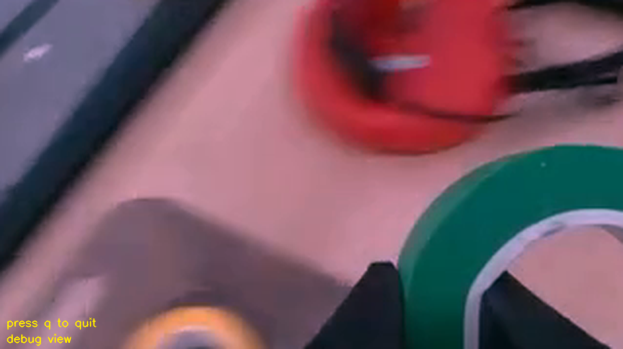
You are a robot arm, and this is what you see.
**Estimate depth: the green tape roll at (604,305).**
~30.8 cm

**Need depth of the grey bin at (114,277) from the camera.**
~29.8 cm

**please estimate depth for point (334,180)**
~37.1 cm

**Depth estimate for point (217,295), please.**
~33.8 cm

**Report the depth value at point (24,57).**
~173.7 cm

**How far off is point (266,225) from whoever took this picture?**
~36.2 cm

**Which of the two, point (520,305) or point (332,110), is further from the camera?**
Point (332,110)

